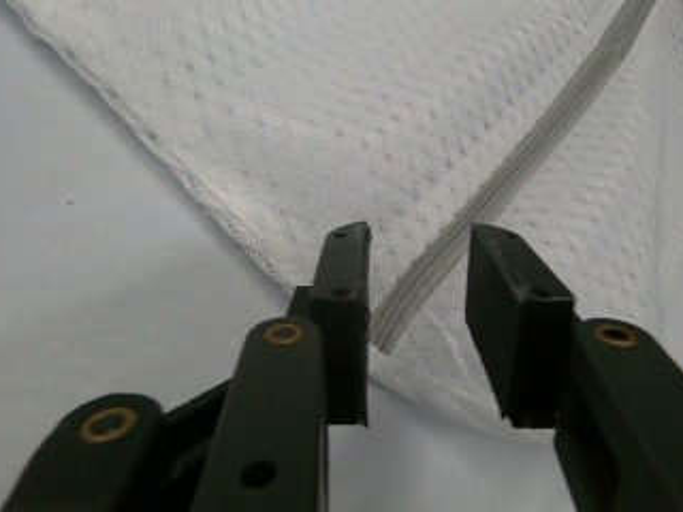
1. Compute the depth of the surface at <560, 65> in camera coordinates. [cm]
18.8 centimeters
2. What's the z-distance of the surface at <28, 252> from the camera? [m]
0.102 meters
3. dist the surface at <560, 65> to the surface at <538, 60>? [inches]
0.5 inches
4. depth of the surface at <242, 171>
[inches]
4.8 inches
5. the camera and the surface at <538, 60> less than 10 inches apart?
Yep
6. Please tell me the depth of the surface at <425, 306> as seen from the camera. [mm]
125 millimeters
